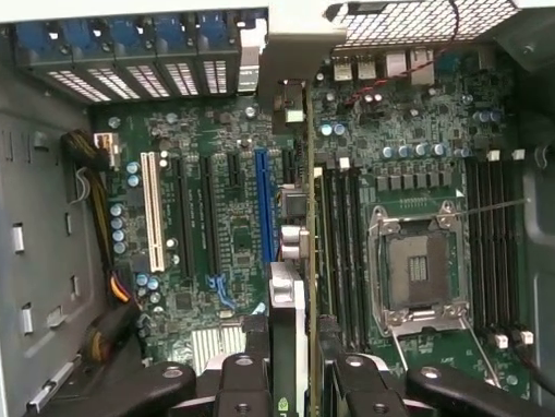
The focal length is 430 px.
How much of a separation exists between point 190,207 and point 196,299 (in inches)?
2.72

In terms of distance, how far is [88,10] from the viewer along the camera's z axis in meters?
0.16

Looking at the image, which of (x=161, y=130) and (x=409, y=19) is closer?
(x=409, y=19)

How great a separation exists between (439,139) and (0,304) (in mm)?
305

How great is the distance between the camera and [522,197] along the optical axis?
0.35 m

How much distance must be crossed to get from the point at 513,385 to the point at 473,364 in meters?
0.04

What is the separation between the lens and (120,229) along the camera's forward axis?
311mm

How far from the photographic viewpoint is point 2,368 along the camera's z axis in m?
0.17

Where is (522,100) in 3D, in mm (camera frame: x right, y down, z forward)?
(190, -84, 334)

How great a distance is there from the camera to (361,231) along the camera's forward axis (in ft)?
1.09

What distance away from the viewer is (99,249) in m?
0.31

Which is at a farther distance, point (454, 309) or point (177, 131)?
point (454, 309)

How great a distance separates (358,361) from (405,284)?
0.786 ft

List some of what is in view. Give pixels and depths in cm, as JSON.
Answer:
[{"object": "green board", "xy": [224, 147], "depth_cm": 31.9}, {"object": "gpu", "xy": [288, 307], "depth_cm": 13.5}, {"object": "green motherboard", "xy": [234, 247], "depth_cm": 32.3}]

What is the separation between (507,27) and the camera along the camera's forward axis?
0.880 ft

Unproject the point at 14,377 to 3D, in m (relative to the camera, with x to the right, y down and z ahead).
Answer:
(-0.113, 0.072, 0.181)

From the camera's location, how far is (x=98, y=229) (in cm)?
30.2
